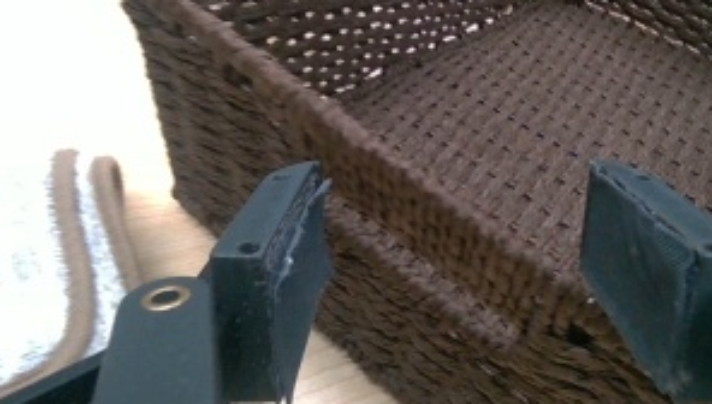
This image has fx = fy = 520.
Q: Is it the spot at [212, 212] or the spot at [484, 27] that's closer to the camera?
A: The spot at [212, 212]
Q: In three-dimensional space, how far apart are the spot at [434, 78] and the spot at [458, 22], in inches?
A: 2.2 inches
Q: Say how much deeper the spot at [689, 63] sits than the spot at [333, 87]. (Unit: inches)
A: 2.8 inches
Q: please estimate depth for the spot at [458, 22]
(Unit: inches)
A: 14.1 inches
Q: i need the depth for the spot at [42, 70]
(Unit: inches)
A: 13.0 inches
